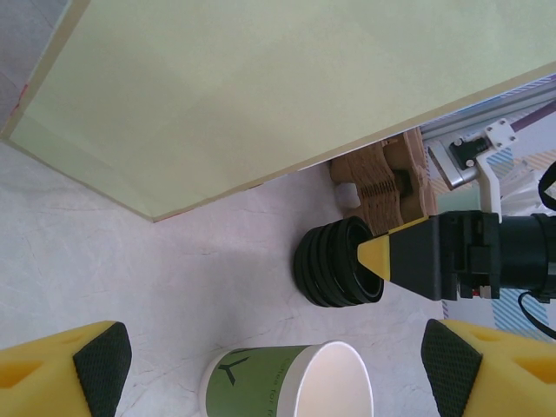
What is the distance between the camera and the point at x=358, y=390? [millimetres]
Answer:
246mm or so.
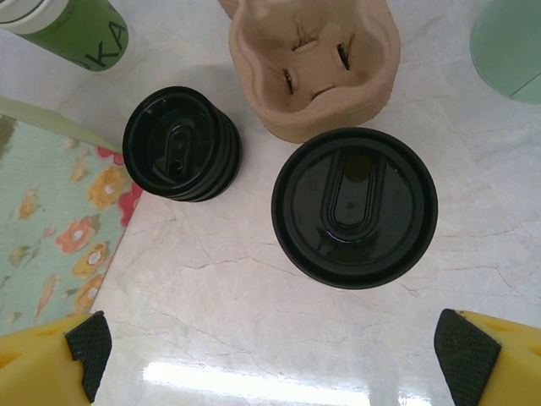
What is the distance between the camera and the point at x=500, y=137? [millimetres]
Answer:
267mm or so.
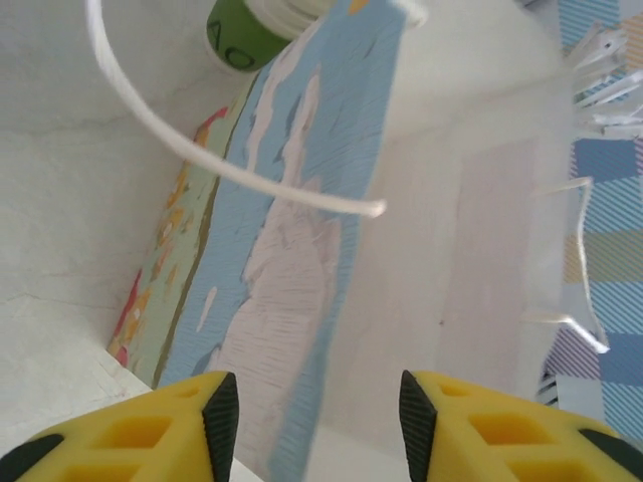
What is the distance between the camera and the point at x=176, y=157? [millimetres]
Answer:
346mm or so.
